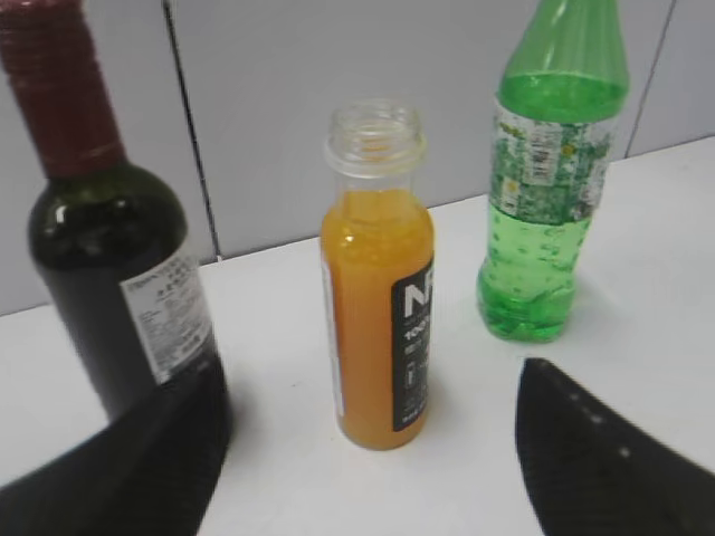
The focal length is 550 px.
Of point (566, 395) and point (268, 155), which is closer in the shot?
point (566, 395)

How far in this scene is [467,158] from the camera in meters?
0.48

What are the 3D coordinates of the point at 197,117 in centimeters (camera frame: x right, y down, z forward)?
(-11.1, -9.1, 37.4)

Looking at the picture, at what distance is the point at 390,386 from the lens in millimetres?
266

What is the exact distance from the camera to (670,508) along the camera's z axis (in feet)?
0.22

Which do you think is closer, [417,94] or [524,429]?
[524,429]

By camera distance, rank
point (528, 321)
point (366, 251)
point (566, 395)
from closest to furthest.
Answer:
point (566, 395) < point (366, 251) < point (528, 321)

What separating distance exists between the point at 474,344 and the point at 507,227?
0.09m

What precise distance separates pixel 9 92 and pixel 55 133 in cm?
19.1

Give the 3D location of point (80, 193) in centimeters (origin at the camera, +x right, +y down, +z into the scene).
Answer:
(-10.1, -2.1, 20.0)

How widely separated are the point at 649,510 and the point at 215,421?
0.258 ft

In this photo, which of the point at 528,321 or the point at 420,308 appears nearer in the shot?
the point at 420,308

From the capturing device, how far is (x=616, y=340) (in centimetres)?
35.4

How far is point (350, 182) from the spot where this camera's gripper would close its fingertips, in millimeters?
107

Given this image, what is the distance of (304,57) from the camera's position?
14.85 inches

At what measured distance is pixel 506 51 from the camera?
1.416 feet

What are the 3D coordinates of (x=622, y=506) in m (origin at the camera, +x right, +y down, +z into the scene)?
(0.035, 0.034, 0.074)

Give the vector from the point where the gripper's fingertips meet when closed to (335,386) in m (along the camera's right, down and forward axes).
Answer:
(-0.015, 0.038, 0.165)

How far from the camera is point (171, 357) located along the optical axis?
246 mm

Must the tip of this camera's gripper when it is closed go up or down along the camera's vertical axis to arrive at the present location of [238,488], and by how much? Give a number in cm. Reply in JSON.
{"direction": "down", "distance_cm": 8.7}

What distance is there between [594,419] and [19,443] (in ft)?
1.04

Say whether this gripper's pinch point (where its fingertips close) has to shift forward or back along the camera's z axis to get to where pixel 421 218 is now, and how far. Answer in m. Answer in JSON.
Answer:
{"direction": "forward", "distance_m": 0.108}

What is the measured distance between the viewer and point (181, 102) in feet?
1.19

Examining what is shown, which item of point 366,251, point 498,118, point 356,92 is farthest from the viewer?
point 356,92

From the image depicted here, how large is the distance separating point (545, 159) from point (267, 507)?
0.22 m

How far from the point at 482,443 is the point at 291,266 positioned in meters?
0.20

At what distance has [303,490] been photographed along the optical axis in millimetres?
277
